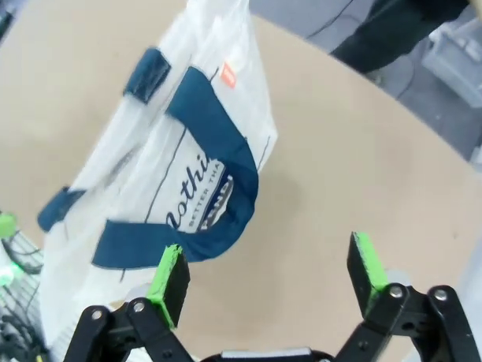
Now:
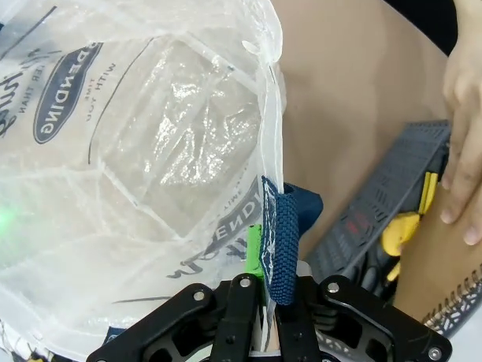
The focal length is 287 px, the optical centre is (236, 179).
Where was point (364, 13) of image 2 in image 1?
[324, 77]
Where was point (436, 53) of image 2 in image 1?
[386, 100]
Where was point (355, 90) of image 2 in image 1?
[322, 140]
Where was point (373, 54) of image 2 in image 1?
[334, 109]
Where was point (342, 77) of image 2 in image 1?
[311, 131]
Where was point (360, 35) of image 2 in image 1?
[322, 95]
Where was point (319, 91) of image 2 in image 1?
[293, 145]
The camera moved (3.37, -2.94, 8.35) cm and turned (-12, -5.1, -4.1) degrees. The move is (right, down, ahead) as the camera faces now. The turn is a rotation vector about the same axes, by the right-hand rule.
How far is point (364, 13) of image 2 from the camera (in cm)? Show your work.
Same point in image 1: (324, 77)
Lens distortion: too large to triangulate
Depth ≈ 32.5 cm
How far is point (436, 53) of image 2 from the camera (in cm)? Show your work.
Same point in image 1: (386, 100)
Lens distortion: too large to triangulate
Depth ≈ 32.3 cm
